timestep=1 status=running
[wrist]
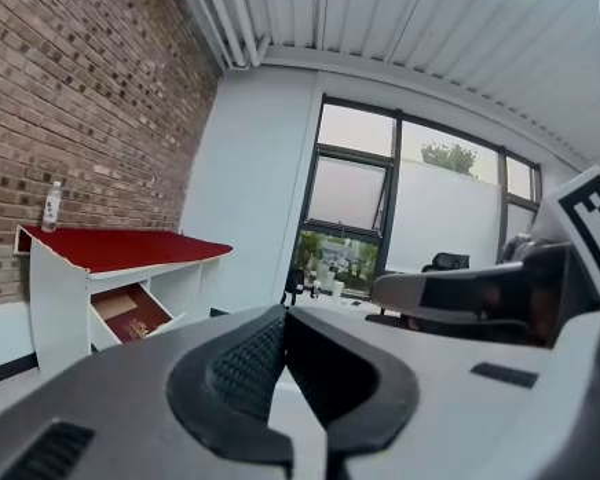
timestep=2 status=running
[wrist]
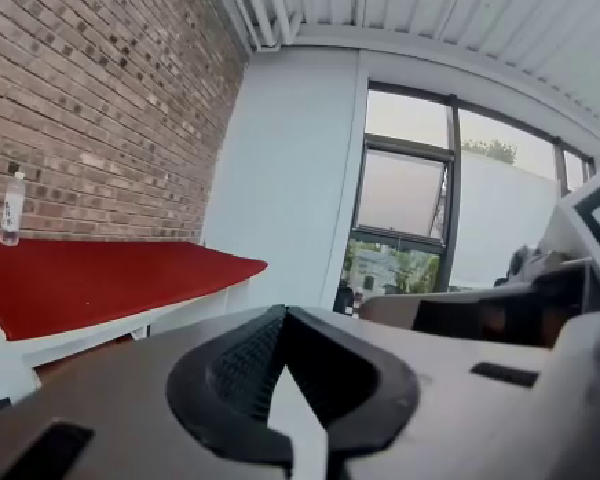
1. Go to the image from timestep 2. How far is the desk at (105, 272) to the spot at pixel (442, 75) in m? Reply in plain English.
Estimated: 2.69m.
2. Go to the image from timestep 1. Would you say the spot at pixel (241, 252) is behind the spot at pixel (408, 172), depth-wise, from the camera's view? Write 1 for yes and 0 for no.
0
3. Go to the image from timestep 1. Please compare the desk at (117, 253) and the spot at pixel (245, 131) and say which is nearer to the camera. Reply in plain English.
The desk at (117, 253) is nearer the lens.
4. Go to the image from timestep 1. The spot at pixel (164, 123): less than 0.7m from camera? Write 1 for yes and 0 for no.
0
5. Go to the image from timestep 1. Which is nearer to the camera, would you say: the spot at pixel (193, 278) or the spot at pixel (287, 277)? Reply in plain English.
The spot at pixel (193, 278), by the look of it.
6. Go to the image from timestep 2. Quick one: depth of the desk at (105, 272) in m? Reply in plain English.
Depth: 0.47m.
